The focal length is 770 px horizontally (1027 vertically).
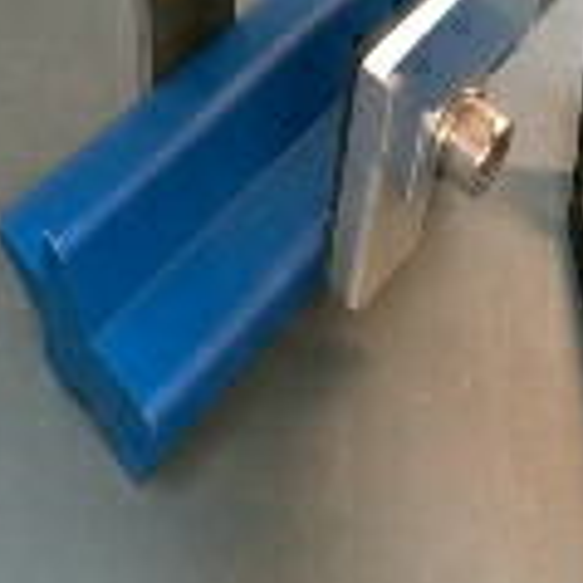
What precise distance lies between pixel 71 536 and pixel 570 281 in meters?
0.110

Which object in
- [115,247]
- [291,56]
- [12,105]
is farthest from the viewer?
[12,105]

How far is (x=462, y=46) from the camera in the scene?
0.114m

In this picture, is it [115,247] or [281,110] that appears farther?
[281,110]

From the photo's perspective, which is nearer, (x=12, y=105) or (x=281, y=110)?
(x=281, y=110)

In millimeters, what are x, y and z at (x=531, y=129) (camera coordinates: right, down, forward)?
(57, -29, 189)

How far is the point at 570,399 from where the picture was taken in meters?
0.155

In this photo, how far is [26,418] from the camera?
14.4cm

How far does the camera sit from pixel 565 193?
180 millimetres

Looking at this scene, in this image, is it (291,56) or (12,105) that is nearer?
(291,56)

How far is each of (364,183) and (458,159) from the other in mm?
14

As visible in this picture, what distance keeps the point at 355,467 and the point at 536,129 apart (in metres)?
0.084

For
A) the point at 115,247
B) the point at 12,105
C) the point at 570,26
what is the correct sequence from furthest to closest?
the point at 570,26 > the point at 12,105 > the point at 115,247

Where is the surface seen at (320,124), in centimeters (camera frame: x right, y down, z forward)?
(0.6, -2.6, 16.0)

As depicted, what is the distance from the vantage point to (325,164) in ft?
0.503

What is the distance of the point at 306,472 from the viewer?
0.143 meters

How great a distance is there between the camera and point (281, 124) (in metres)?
0.153

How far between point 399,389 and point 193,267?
4.5cm

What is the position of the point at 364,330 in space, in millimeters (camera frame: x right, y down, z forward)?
(15, 6, 159)

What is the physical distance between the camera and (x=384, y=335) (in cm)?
15.8

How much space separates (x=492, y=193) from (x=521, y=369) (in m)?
0.036

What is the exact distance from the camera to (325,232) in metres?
0.143

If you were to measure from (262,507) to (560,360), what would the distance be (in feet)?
0.214
